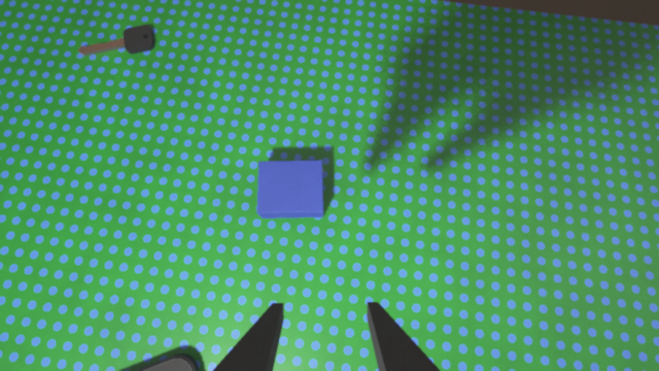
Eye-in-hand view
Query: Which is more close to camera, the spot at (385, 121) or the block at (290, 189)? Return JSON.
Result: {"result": "block at (290, 189)"}
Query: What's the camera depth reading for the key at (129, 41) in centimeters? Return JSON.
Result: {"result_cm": 25.9}
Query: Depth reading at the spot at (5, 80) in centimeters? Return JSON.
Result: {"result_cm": 25.4}
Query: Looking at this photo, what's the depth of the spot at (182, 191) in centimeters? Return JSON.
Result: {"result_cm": 23.2}
